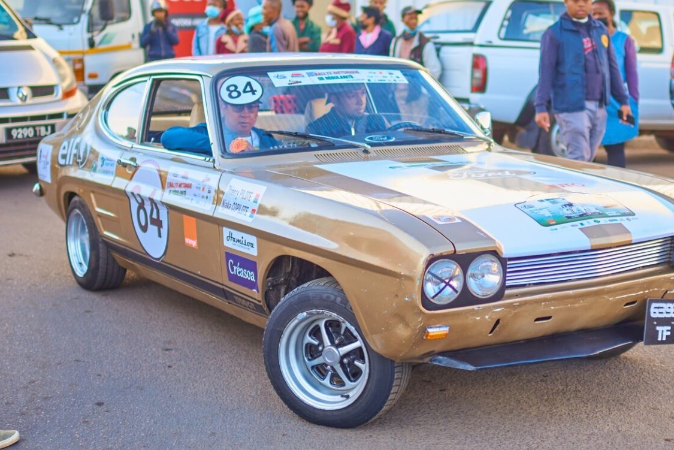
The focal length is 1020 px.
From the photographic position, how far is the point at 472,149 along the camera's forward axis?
504 cm

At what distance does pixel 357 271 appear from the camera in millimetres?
3610

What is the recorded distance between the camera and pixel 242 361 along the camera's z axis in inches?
188

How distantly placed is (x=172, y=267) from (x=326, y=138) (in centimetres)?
97

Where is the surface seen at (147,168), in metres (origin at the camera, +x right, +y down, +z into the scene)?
(-0.93, -0.28, 5.09)

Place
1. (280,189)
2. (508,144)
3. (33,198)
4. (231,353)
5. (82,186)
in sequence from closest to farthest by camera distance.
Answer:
(280,189) < (231,353) < (82,186) < (33,198) < (508,144)

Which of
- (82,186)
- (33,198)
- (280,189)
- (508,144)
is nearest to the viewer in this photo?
(280,189)

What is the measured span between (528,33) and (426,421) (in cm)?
719

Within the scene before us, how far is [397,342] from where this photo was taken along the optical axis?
3.52 meters

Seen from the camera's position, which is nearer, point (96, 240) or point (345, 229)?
point (345, 229)

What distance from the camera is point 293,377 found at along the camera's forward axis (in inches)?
157

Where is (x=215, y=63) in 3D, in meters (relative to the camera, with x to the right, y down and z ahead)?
(-0.58, -0.77, 4.95)

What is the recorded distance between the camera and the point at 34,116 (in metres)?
9.74

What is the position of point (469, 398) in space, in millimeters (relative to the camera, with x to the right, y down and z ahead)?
(552, 722, 4214)

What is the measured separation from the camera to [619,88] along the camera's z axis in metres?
7.83

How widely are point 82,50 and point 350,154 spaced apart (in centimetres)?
1054

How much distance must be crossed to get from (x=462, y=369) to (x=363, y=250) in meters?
0.66

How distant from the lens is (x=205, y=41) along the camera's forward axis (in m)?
15.0

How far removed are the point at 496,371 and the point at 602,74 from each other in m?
3.70

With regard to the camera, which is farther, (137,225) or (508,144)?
(508,144)

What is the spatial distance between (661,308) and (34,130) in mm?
7234

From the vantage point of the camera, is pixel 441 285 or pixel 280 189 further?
pixel 280 189

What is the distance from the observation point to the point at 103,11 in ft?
48.4
